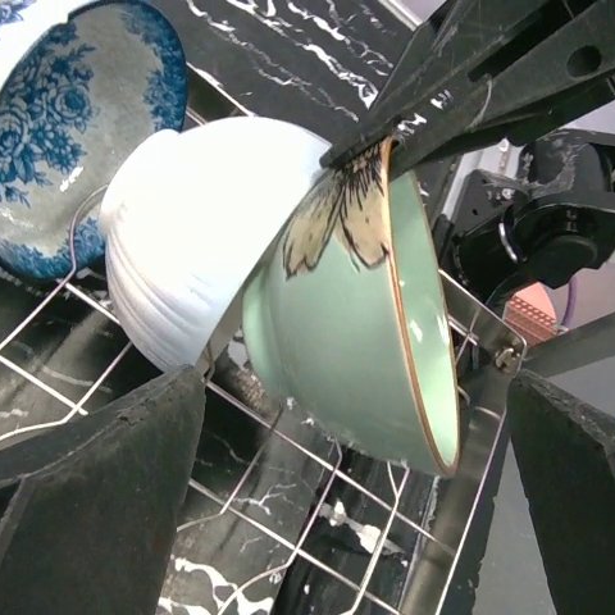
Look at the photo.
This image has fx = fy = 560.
Question: Is the white bowl at (206, 188) on the gripper's line, within 2.3 cm?
1. Yes 2. No
Answer: 2

Question: What's the approach-axis offset to the green bowl at (346, 333) from the fingertips? Answer in centimetres.
Answer: 1.4 cm

Question: How far left/right must the TCP travel to sit in line with the green bowl at (346, 333)? Answer in centimetres.
Answer: Left: 0.2 cm

